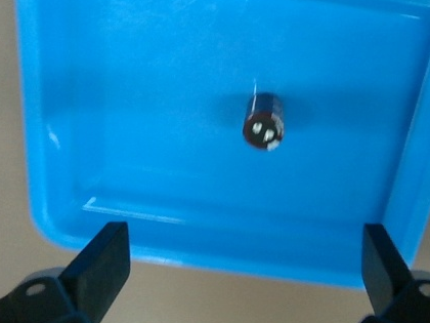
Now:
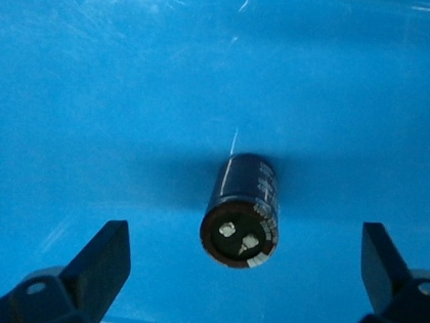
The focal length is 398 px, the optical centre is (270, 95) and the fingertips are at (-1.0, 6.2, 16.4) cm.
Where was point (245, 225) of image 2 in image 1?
[267, 125]
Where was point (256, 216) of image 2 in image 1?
[272, 121]
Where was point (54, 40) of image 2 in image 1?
[154, 24]
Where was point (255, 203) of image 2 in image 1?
[272, 113]
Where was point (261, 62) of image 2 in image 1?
[273, 38]
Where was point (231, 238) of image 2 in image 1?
[259, 131]
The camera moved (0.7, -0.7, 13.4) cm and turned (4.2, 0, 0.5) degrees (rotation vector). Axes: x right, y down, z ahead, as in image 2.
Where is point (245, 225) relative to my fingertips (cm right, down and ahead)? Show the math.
In image 1: (267, 125)
Lens distortion: small
Without the rotation = (267, 125) rotated by (-4.2, 0, -0.5) degrees = (267, 155)
Disparity in y = 155 - 225 = -70 px
Pixels from centre = 155 - 95 = 60 px
Depth = (focal length * move down - pixels from centre * move ahead) / disparity = (398 * (-0.7) - 60 * 13.4) / (-70) = (-278.6 - 804) / (-70) = -1082.6 / (-70) = 15.5 cm
Right of the camera = (x - centre x) * depth / focal length = (245 - 270) * 15.5 / 398 = -1.0 cm
Down from the camera = (y - centre y) * depth / focal length = (225 - 95) * 15.5 / 398 = 5.1 cm
From the fingertips = (right, down, depth) - fingertips = (-1.0, 5.1, 15.5) - (-1.0, 6.2, 16.4) = (0.0, -1.1, -0.9) cm
Would closing now pinch that exact spot? maybe
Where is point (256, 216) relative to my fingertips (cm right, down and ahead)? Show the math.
In image 1: (272, 121)
Lens distortion: small
Without the rotation = (272, 121) rotated by (-4.2, 0, -0.5) degrees = (272, 150)
Disparity in y = 150 - 216 = -66 px
Pixels from centre = 150 - 95 = 55 px
Depth = (focal length * move down - pixels from centre * move ahead) / disparity = (398 * (-0.7) - 55 * 13.4) / (-66) = (-278.6 - 737) / (-66) = -1015.6 / (-66) = 15.4 cm
Right of the camera = (x - centre x) * depth / focal length = (256 - 270) * 15.4 / 398 = -0.5 cm
Down from the camera = (y - centre y) * depth / focal length = (216 - 95) * 15.4 / 398 = 4.7 cm
From the fingertips = (right, down, depth) - fingertips = (-0.5, 4.7, 15.4) - (-1.0, 6.2, 16.4) = (0.5, -1.5, -1.0) cm
Would closing now pinch that exact spot? maybe
